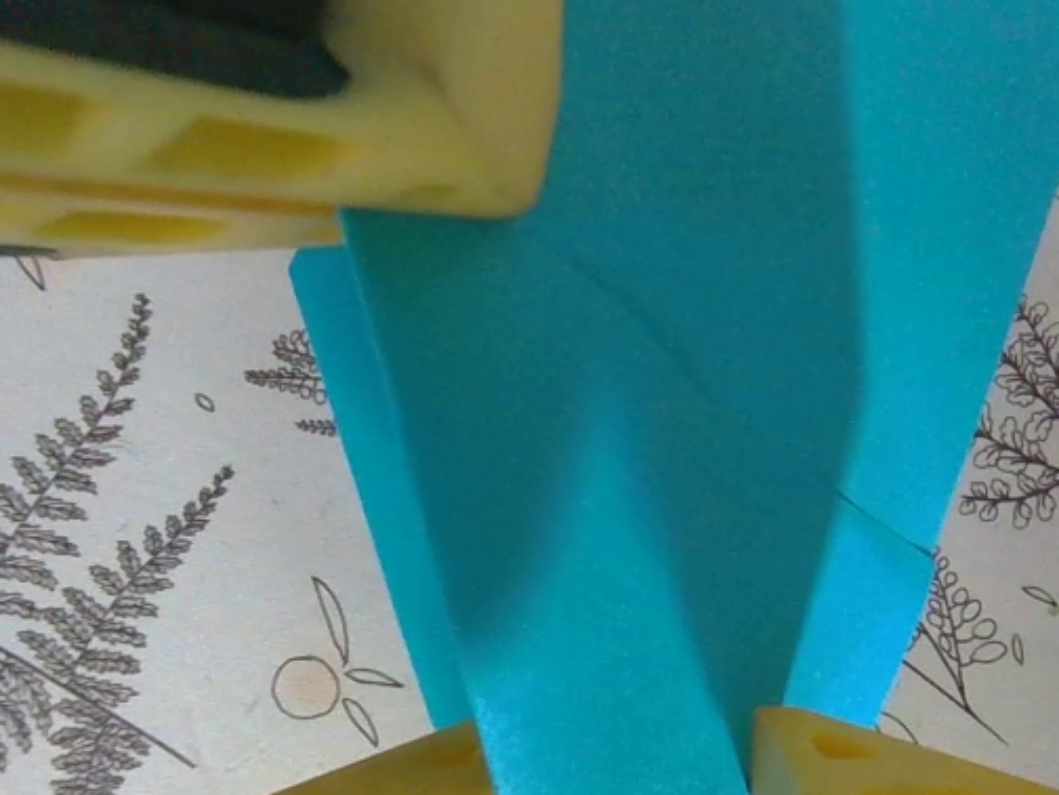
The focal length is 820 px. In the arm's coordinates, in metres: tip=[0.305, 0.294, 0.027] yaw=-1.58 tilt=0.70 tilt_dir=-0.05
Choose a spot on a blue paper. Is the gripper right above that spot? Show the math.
Blue paper: pixel (658, 413)
Where the gripper would land: (644, 751)
Gap right in the image ≈ 0.002 m
Gap up in the image ≈ 0.037 m
Image right, in the arm's axes = (cos(yaw), sin(yaw)) = (cos(-1.58), sin(-1.58)) = (-0.009, -1.000)
Image up, in the arm's axes = (-sin(yaw), cos(yaw)) = (1.000, -0.009)
Move = gap right · image right + gap up · image up = 0.002 · (-0.009, -1.000) + 0.037 · (1.000, -0.009) = (0.037, -0.002) m
Target = tip + move = (0.305, 0.294) + (0.037, -0.002) = (0.342, 0.292) m
Length of the move = √(0.037² + (-0.002)²) = 0.037 m
Lined up (within 0.02 m)? 0.037 ≥ 0.02, so no
